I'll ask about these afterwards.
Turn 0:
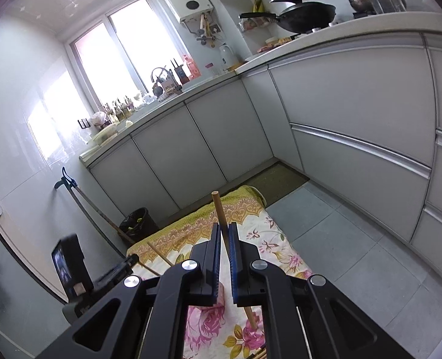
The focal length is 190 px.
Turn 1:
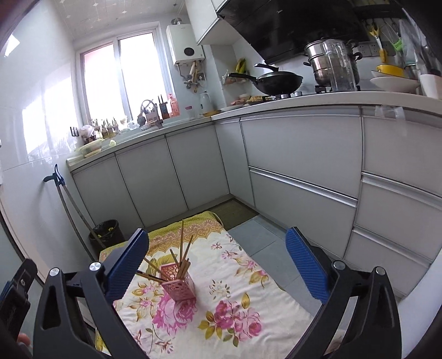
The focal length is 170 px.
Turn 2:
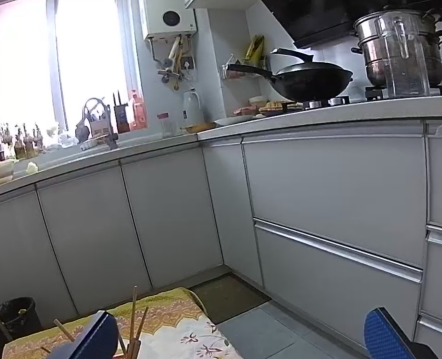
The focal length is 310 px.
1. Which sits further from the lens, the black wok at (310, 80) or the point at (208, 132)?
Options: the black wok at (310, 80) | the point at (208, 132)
the point at (208, 132)
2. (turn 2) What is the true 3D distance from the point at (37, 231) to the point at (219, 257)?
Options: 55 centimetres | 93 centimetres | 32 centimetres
93 centimetres
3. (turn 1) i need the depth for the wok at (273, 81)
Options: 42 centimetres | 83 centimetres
83 centimetres
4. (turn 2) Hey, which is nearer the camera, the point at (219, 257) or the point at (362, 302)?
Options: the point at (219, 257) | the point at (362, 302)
the point at (362, 302)
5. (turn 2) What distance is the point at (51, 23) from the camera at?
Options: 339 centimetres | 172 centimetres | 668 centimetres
172 centimetres
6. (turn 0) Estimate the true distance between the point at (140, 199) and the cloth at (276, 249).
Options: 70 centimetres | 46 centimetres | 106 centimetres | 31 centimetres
106 centimetres
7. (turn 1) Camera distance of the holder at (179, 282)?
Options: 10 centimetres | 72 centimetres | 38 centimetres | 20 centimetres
38 centimetres
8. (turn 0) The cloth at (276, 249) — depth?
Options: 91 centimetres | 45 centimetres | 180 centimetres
45 centimetres
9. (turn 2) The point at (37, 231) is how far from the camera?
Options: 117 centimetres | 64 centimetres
117 centimetres
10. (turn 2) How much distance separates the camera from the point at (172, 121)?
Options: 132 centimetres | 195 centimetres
195 centimetres
